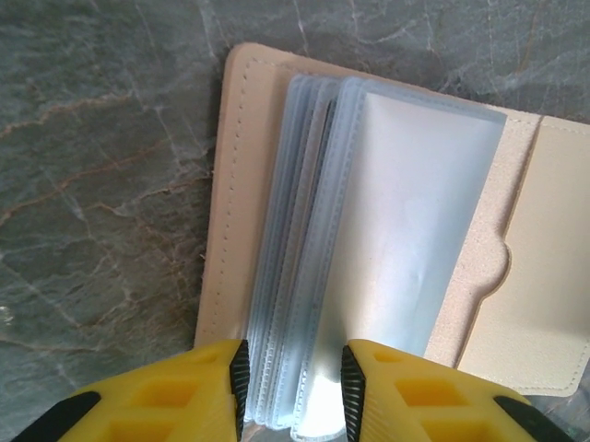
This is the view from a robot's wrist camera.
Weighing the spot at pixel (517, 35) against the spot at pixel (134, 247) for camera distance, the nearer is the spot at pixel (134, 247).
The spot at pixel (358, 282) sits 0.09 meters from the camera.
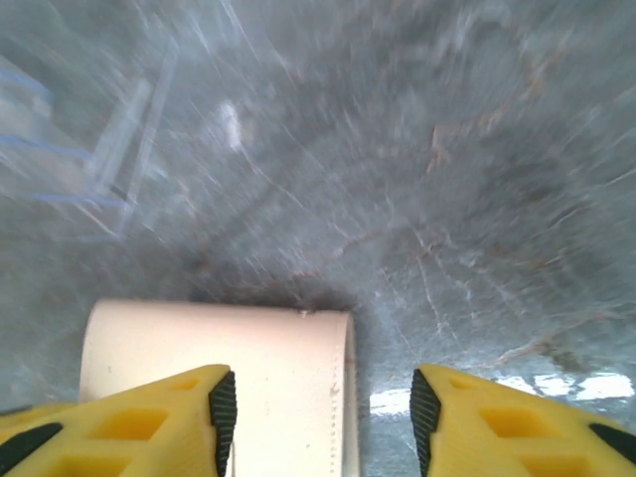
Weighing the spot at pixel (565, 397) against the spot at pixel (197, 166) for camera distance, the nearer is the spot at pixel (565, 397).
The spot at pixel (607, 333) sits 0.11 meters from the camera.
